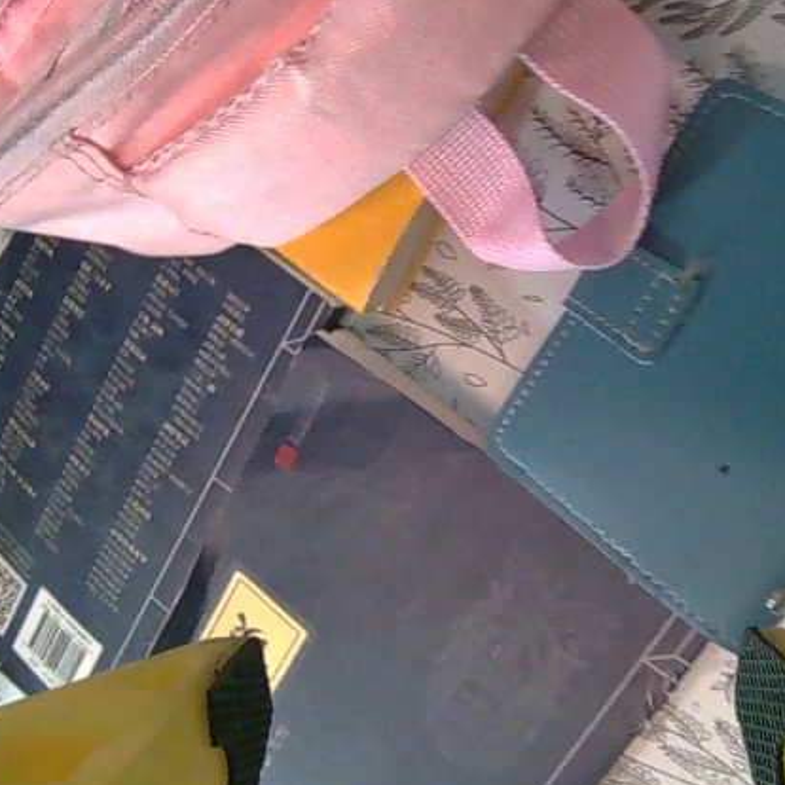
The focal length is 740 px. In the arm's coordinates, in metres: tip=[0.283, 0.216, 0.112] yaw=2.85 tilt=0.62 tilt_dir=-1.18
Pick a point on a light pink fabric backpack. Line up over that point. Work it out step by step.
Light pink fabric backpack: pixel (139, 91)
Where the gripper would land: (645, 551)
Error right in the image ~ -0.086 m
Error up in the image ~ 0.098 m
Image right, in the arm's axes = (cos(yaw), sin(yaw)) = (cos(2.85), sin(2.85)) = (-0.958, 0.287)
Image up, in the arm's axes = (-sin(yaw), cos(yaw)) = (-0.287, -0.958)
Move = error right * image right + error up * image up = -0.086 * (-0.958, 0.287) + 0.098 * (-0.287, -0.958) = (0.054, -0.119) m
Target = tip + move = (0.283, 0.216) + (0.054, -0.119) = (0.337, 0.097) m
Distance to move = sqrt(0.054**2 + (-0.119)**2) = 0.131 m
Lined up to begin with (within 0.02 m)? 0.131 >= 0.02, so no
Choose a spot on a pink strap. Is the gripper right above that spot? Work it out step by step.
Pink strap: pixel (594, 50)
Where the gripper would land: (645, 551)
Error right in the image ~ -0.005 m
Error up in the image ~ 0.110 m
Image right, in the arm's axes = (cos(yaw), sin(yaw)) = (cos(2.85), sin(2.85)) = (-0.958, 0.287)
Image up, in the arm's axes = (-sin(yaw), cos(yaw)) = (-0.287, -0.958)
Move = error right * image right + error up * image up = -0.005 * (-0.958, 0.287) + 0.110 * (-0.287, -0.958) = (-0.027, -0.107) m
Target = tip + move = (0.283, 0.216) + (-0.027, -0.107) = (0.256, 0.109) m
Distance to move = sqrt((-0.027)**2 + (-0.107)**2) = 0.110 m
Lined up (within 0.02 m)? 0.110 >= 0.02, so no
